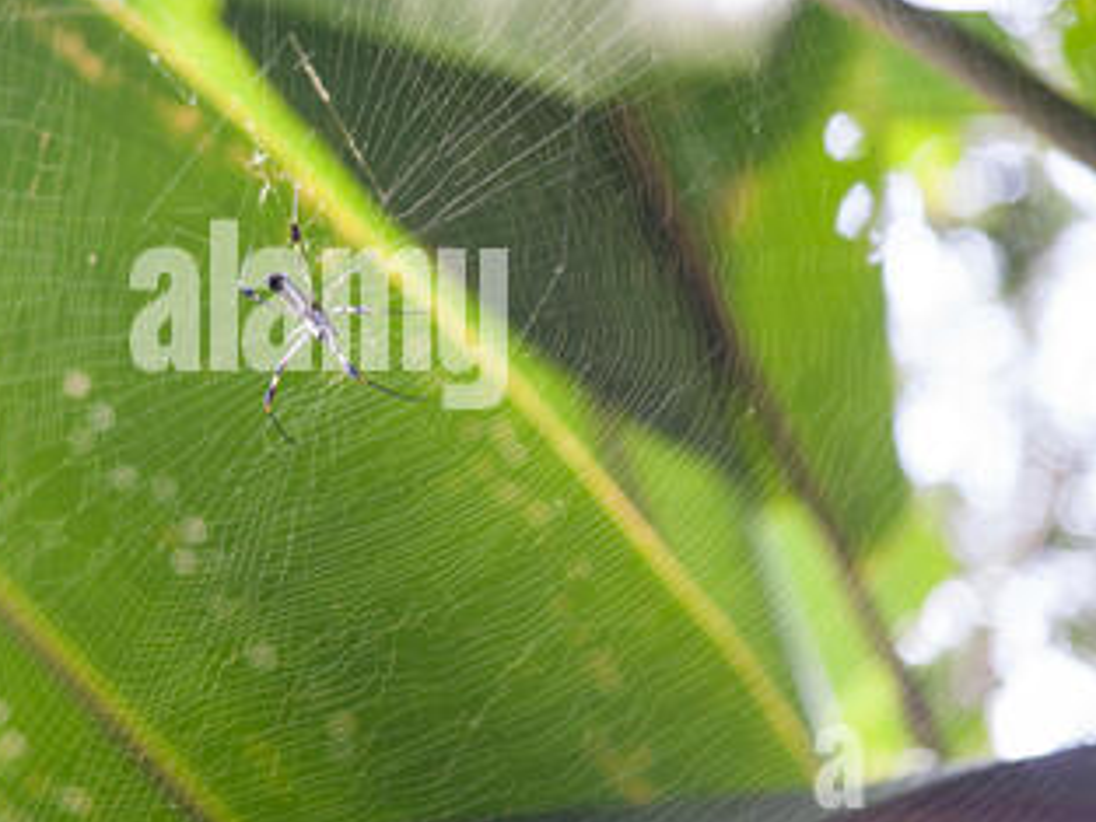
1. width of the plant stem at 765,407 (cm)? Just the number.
1.0
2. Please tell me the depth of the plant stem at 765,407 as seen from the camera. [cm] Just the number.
84.7
